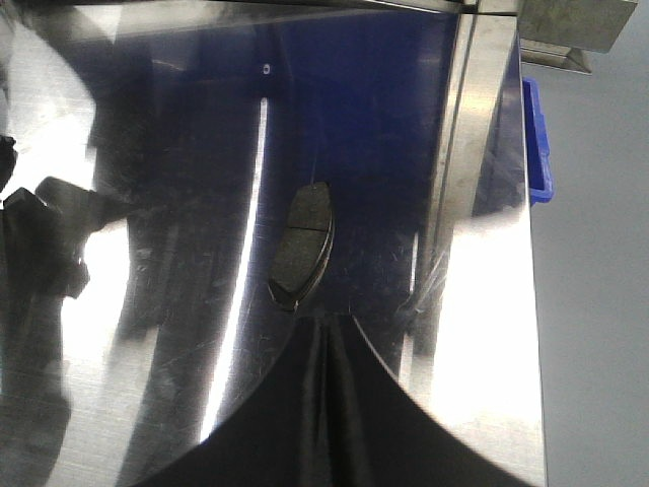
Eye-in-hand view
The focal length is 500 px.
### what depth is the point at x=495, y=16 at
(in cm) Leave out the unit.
56.0

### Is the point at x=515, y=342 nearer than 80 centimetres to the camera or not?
Yes

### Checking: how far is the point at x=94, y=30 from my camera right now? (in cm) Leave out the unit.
57.3

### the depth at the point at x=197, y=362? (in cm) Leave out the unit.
31.9

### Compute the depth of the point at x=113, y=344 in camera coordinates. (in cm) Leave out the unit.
32.8

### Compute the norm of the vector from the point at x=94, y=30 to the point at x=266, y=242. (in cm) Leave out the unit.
37.6

